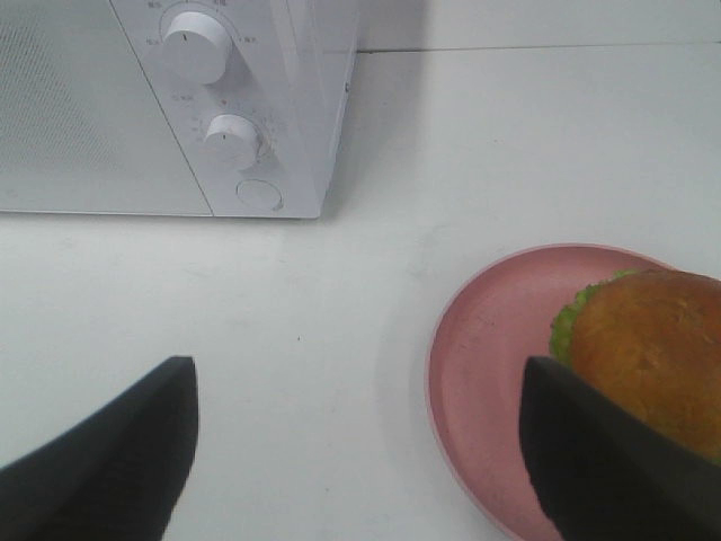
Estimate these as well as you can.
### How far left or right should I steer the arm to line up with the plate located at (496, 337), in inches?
right: 3.9 inches

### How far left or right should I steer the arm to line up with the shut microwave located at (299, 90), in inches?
left: 1.4 inches

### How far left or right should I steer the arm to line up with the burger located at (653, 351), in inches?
right: 5.7 inches

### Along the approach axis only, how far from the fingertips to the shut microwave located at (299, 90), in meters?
about 0.288 meters

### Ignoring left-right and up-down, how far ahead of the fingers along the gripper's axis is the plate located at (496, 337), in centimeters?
about 24.0 centimeters

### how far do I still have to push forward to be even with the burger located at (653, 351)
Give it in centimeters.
about 13.6 centimeters

